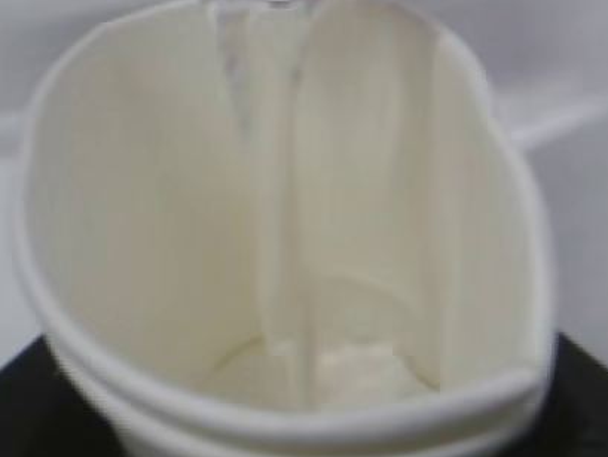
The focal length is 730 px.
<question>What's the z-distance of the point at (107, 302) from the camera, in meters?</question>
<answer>0.110 meters.</answer>
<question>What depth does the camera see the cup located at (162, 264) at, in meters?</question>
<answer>0.137 meters.</answer>
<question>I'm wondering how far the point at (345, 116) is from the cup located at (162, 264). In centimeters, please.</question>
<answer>4.3 centimeters.</answer>
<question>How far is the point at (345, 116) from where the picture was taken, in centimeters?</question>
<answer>13.0 centimeters.</answer>
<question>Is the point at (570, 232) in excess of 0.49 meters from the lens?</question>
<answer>No.</answer>
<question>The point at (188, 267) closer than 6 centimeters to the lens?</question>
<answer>No.</answer>
